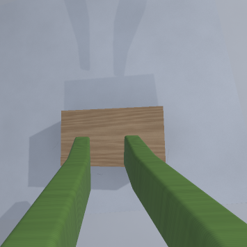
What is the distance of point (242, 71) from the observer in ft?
0.64

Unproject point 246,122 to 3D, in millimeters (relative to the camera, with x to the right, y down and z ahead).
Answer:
(108, -1, 191)

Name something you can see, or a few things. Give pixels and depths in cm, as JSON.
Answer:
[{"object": "block", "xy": [112, 132], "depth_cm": 16.8}]

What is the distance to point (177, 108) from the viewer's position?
0.20 metres

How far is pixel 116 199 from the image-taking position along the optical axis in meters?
0.19

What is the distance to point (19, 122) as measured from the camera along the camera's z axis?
0.21 meters

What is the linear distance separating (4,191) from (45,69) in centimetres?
14.5

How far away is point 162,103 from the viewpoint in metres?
0.20

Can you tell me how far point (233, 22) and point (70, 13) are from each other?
167 mm

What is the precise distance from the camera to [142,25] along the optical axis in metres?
0.21

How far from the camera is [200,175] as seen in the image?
0.619 feet

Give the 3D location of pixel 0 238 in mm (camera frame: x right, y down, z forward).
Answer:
(-134, 126, 194)

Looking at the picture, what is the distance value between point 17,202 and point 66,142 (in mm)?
97

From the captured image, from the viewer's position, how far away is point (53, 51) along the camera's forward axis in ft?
0.69
